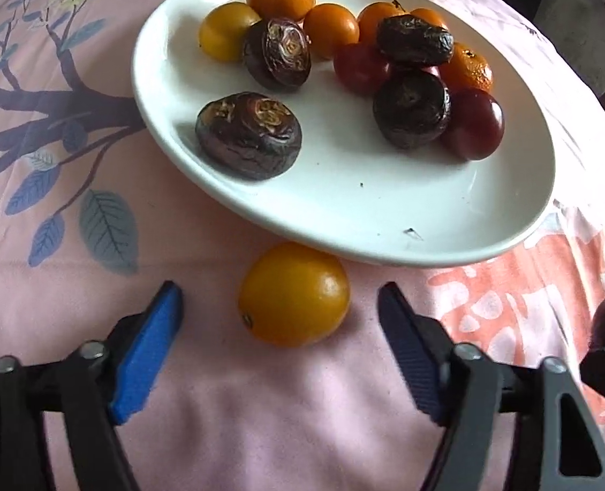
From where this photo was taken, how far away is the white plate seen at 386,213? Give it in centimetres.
14.3 cm from the camera.
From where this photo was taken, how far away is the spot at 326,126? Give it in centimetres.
15.9 cm from the camera.
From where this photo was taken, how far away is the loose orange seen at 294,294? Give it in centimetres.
9.8 cm from the camera.
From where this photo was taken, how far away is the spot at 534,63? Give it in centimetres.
25.9 cm from the camera.
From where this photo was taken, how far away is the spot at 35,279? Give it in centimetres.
10.8 cm from the camera.
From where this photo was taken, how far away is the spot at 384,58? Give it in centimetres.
15.1 cm from the camera.
